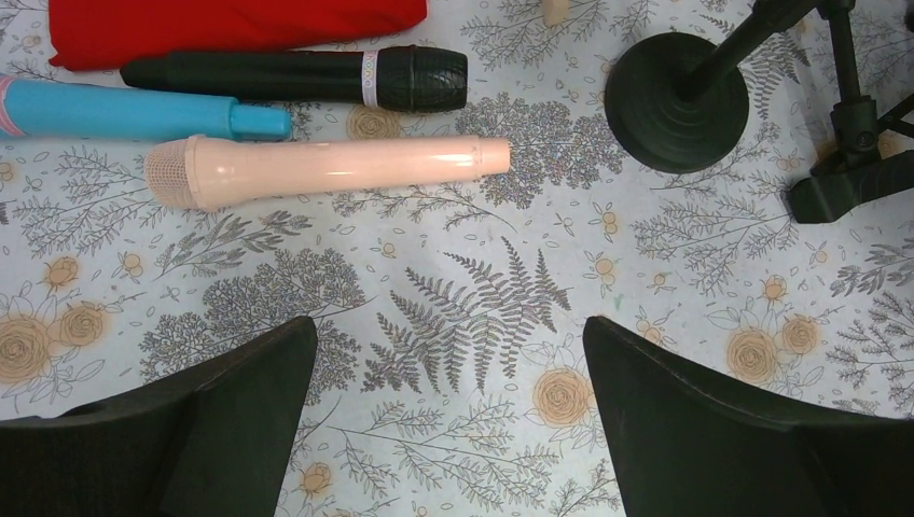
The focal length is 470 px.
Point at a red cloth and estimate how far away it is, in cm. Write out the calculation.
Pixel: (106, 31)
Opposite edges: (51, 35), (384, 35)
Span in pixels = 384 − 51 = 333 px
Real span ≈ 21.9 cm
Distance = focal length × real span / span in pixels = 470 × 21.9 / 333 = 30.9 cm
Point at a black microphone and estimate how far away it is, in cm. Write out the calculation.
Pixel: (398, 78)
Opposite edges: (122, 78), (466, 78)
Span in pixels = 466 − 122 = 344 px
Real span ≈ 23.1 cm
Distance = focal length × real span / span in pixels = 470 × 23.1 / 344 = 31.6 cm
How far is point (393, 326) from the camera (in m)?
0.320
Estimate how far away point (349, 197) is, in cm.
33.0
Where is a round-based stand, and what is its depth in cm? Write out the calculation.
Pixel: (677, 135)
Opposite edges: (627, 51), (723, 156)
Span in pixels = √((723 − 627)² + (156 − 51)²) = 142 px
Real span ≈ 10.6 cm
Distance = focal length × real span / span in pixels = 470 × 10.6 / 142 = 35.1 cm
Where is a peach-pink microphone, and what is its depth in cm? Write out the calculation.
Pixel: (207, 172)
Opposite edges: (146, 173), (502, 173)
Span in pixels = 502 − 146 = 356 px
Real span ≈ 22.6 cm
Distance = focal length × real span / span in pixels = 470 × 22.6 / 356 = 29.8 cm
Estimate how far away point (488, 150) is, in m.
0.313
